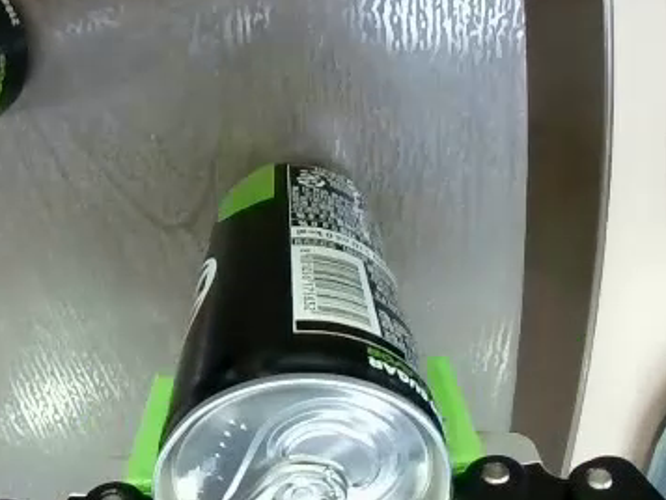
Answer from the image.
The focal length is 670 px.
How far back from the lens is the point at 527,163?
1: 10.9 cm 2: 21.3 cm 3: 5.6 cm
2: 21.3 cm
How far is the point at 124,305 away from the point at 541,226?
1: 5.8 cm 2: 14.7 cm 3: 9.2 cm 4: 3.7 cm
2: 14.7 cm
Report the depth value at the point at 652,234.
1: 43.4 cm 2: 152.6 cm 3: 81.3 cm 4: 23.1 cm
4: 23.1 cm
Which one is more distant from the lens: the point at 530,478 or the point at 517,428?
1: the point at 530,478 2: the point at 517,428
2: the point at 517,428
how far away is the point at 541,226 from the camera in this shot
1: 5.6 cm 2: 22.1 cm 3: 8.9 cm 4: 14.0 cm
2: 22.1 cm
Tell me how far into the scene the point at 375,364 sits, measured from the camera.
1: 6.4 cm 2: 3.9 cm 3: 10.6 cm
3: 10.6 cm
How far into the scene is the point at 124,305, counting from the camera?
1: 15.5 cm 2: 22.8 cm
2: 22.8 cm
